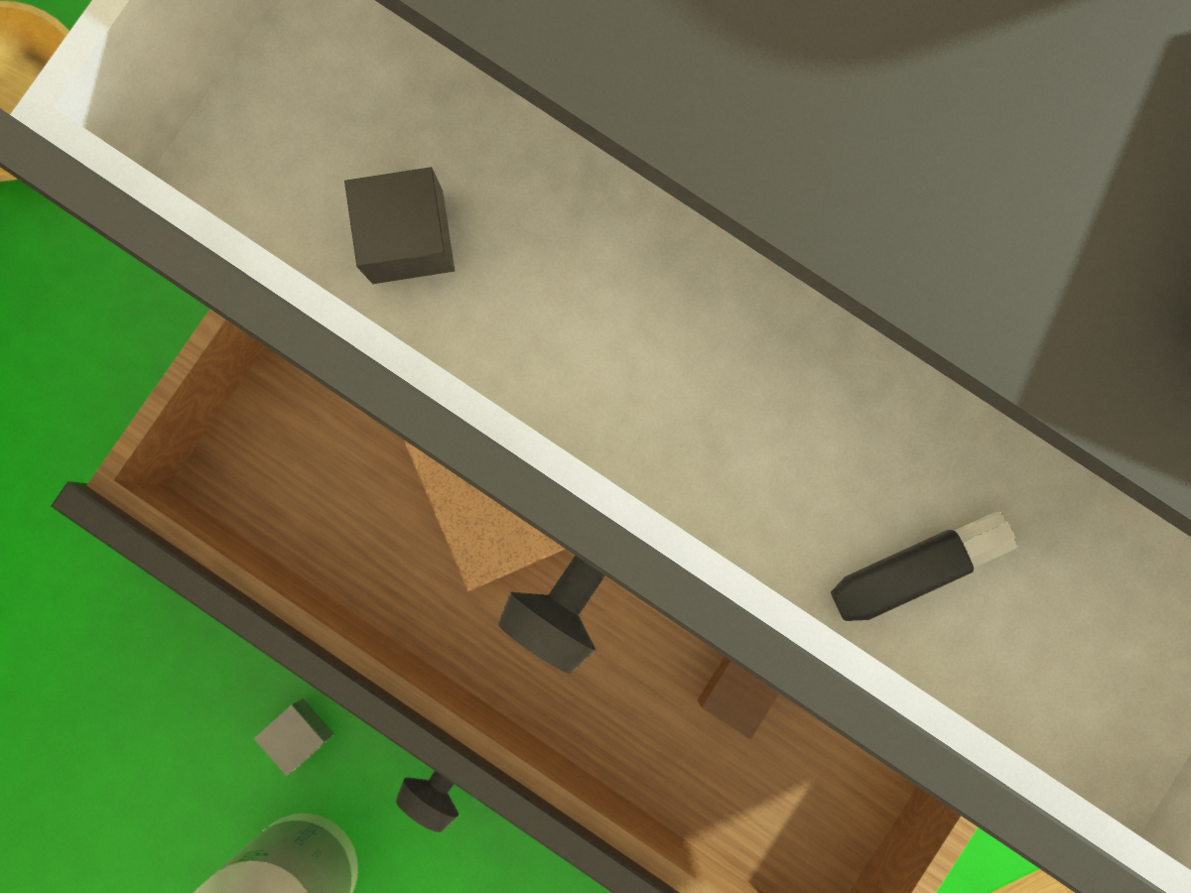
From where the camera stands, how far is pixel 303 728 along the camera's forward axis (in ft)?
1.845

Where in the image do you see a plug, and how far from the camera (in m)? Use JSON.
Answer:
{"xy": [922, 568], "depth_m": 0.365}

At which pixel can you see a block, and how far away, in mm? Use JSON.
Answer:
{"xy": [294, 736], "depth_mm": 562}

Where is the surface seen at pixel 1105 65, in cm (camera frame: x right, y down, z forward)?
(11.9, -8.9, 29.0)

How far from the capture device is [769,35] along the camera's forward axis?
291mm

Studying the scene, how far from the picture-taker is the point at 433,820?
20.30 inches

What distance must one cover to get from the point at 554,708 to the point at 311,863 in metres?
0.124

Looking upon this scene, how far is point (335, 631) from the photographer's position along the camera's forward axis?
20.02 inches

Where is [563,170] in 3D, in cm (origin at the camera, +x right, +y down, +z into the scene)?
(-1.0, -8.6, 38.6)

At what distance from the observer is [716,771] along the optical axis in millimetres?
567

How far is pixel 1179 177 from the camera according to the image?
0.288 meters

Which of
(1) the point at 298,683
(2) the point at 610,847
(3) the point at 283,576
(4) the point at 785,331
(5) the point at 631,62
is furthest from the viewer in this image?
(1) the point at 298,683

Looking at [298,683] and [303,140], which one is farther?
[298,683]

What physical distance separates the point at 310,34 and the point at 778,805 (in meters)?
0.382

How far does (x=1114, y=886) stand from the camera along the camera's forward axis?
0.291 metres

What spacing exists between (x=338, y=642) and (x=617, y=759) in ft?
0.473

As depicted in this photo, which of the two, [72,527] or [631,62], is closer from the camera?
[631,62]

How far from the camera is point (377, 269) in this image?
0.365 meters

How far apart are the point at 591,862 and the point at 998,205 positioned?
12.16 inches
